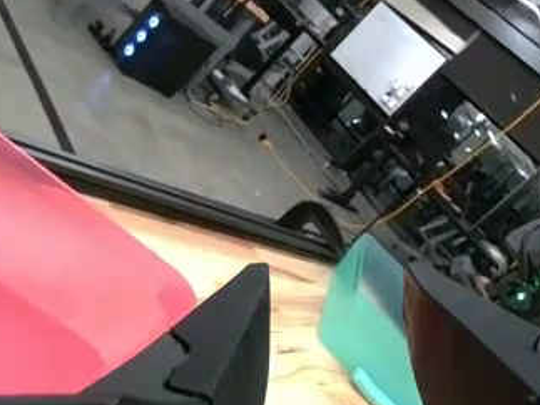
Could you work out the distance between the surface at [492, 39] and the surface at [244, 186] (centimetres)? 273.9 centimetres
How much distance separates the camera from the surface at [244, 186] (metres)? 3.438 metres
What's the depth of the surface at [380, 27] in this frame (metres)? 4.762 metres
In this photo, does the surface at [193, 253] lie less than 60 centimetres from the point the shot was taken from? yes
